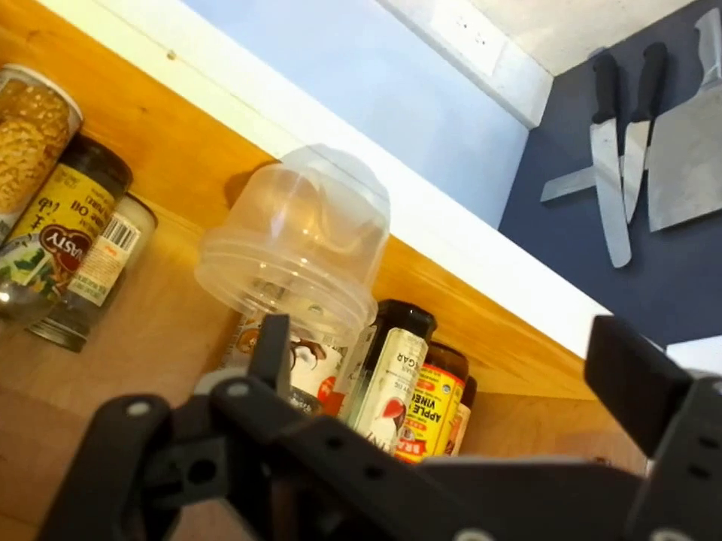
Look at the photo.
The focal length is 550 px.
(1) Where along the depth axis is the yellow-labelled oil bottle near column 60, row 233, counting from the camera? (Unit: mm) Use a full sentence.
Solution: Looking through the camera, the yellow-labelled oil bottle near column 60, row 233 is about 379mm away.
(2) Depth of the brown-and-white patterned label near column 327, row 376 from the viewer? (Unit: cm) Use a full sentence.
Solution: From the lens, the brown-and-white patterned label near column 327, row 376 is about 48.1cm away.
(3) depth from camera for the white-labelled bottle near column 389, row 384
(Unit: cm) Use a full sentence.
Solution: The white-labelled bottle near column 389, row 384 is at a depth of 44.6cm.
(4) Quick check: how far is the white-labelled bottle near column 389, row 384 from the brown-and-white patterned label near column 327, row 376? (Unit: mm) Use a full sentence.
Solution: The estimated distance from the brown-and-white patterned label near column 327, row 376 to the white-labelled bottle near column 389, row 384 is 63mm.
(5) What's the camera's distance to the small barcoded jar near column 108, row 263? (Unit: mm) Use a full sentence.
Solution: The depth of the small barcoded jar near column 108, row 263 is 458mm.
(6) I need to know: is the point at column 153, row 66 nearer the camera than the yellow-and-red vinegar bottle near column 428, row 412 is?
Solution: Yes.
